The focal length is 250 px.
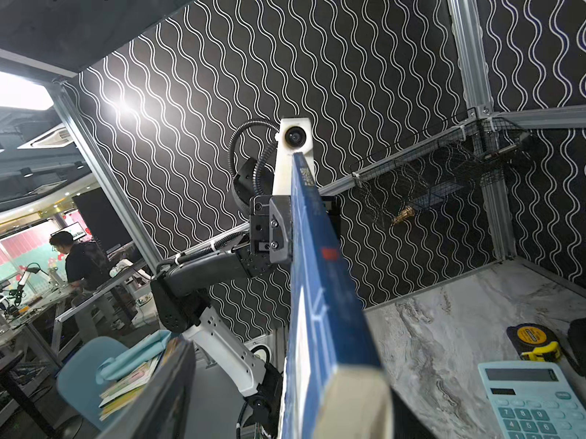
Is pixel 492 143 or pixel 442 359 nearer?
pixel 442 359

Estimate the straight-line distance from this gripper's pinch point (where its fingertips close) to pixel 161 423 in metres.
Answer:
0.041

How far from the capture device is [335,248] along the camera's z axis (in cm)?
8.3

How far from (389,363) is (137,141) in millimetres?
901

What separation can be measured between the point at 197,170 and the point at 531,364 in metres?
0.866

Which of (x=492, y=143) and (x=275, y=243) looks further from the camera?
(x=492, y=143)

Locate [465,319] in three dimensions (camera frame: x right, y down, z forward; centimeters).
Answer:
(44.2, 24.2, 68.7)

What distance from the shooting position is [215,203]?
29.77 inches

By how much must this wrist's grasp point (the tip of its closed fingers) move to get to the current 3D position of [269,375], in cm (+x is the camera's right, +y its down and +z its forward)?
(-4.9, 28.7, 47.6)

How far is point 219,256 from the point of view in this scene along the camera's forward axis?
0.407m

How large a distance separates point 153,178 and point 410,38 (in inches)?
31.93

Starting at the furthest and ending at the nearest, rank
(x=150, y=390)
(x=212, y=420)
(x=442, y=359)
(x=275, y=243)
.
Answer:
1. (x=212, y=420)
2. (x=442, y=359)
3. (x=275, y=243)
4. (x=150, y=390)

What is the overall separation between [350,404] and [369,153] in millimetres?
767

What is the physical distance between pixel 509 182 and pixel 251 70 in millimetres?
780

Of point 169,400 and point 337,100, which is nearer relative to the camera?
point 169,400

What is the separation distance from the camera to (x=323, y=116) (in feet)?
2.336

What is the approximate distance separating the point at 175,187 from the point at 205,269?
0.419 metres

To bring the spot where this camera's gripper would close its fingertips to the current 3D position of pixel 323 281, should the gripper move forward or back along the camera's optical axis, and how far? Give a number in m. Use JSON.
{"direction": "back", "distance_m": 0.029}

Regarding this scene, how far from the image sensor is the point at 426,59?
696 millimetres

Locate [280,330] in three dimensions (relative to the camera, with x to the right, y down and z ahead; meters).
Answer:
(-0.050, 0.371, 0.891)

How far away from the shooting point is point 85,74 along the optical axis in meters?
0.630

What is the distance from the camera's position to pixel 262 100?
684 mm

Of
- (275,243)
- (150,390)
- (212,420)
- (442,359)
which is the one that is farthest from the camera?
(212,420)

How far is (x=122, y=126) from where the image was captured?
2.207 ft

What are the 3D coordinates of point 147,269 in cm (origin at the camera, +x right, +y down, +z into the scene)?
(-51.2, 16.3, 81.7)

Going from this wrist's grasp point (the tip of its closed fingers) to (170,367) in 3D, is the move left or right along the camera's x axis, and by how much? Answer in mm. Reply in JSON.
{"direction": "left", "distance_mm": 30}

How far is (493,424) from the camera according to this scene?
19.23 inches
